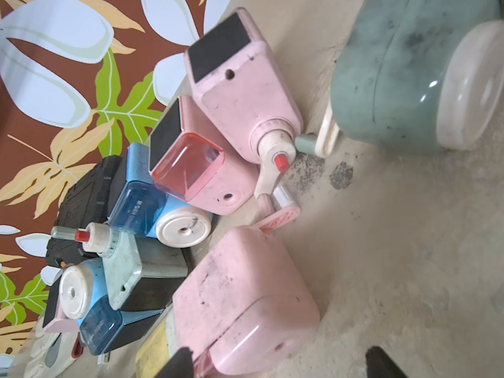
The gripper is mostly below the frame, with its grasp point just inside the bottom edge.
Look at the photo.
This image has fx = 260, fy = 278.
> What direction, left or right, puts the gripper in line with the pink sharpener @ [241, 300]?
left
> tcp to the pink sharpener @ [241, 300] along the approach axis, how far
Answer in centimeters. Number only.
4.0
